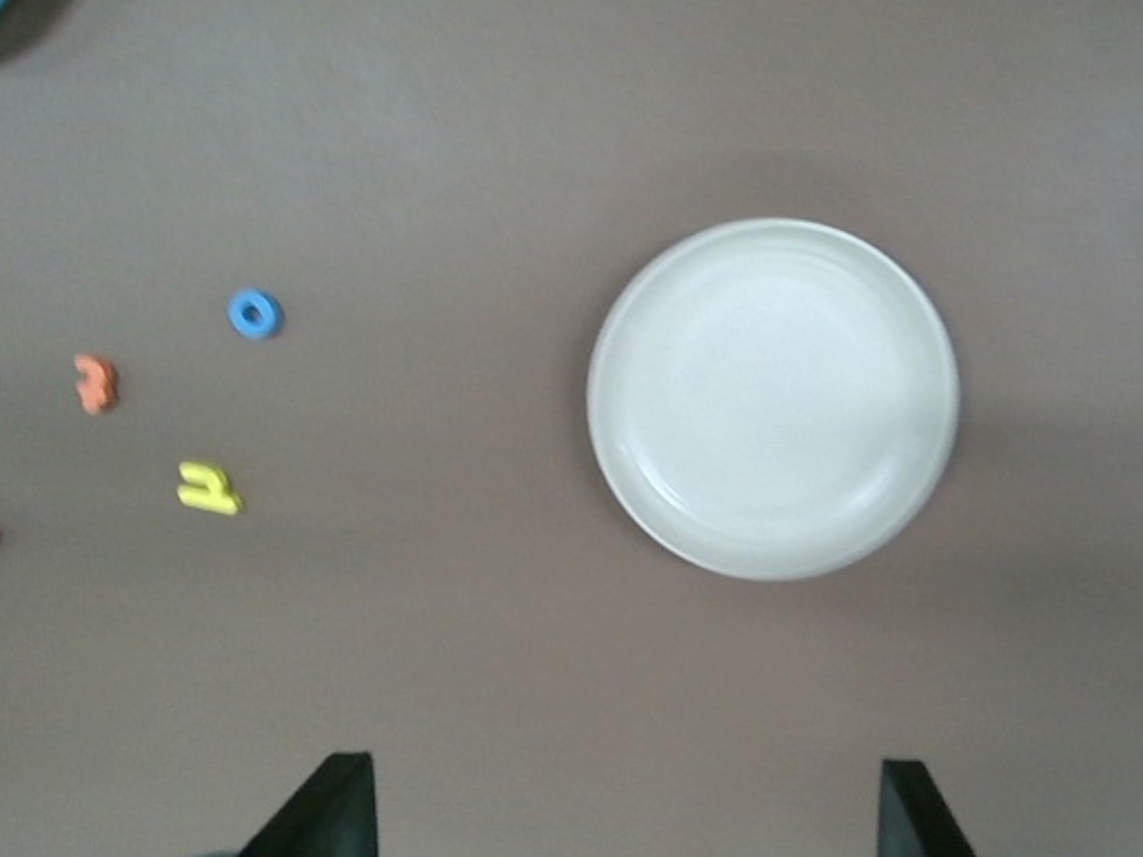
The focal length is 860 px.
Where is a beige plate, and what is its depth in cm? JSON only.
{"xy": [771, 400], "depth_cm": 48.6}
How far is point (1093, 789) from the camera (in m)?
0.552
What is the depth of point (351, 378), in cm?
49.2
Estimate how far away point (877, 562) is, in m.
0.515
